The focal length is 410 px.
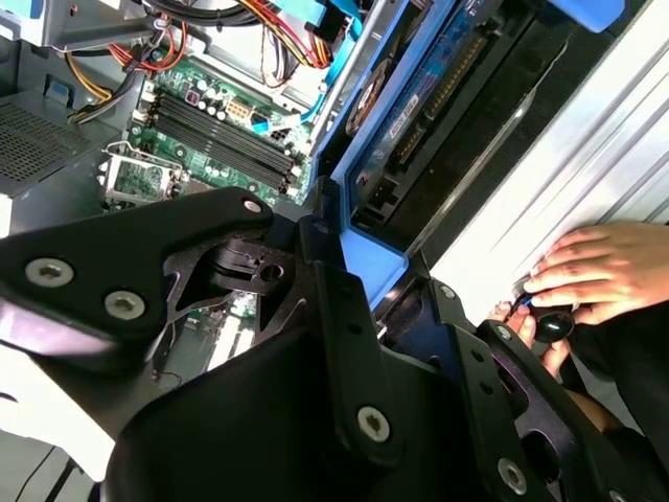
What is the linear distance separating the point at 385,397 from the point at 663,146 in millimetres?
451

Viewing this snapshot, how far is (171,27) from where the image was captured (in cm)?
33.6

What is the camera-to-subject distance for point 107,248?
7.5 centimetres

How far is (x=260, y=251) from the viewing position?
106 mm

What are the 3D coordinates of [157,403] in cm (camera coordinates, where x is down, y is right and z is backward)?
(2.3, -2.6, -6.0)

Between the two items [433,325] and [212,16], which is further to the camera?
[212,16]

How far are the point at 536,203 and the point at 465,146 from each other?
341 mm

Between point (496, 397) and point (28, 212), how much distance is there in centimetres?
33.2

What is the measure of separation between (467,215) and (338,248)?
149 millimetres

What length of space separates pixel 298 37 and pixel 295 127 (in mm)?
88

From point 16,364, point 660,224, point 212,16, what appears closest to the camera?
point 16,364

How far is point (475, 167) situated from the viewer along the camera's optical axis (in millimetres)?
130

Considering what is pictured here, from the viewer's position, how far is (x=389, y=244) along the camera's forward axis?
0.14 meters

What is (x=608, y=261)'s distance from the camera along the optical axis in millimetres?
401

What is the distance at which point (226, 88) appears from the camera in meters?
0.36

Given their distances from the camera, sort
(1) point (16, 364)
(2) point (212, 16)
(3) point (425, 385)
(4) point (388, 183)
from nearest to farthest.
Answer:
(1) point (16, 364)
(3) point (425, 385)
(4) point (388, 183)
(2) point (212, 16)

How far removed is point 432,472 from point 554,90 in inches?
7.85

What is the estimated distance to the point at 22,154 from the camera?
30.4 cm

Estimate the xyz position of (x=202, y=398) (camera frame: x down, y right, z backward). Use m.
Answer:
(0.023, -0.020, -0.063)

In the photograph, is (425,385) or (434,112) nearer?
(425,385)

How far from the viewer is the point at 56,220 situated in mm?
345

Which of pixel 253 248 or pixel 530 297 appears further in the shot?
pixel 530 297

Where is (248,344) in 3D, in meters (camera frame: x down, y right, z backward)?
(0.109, -0.097, -0.471)
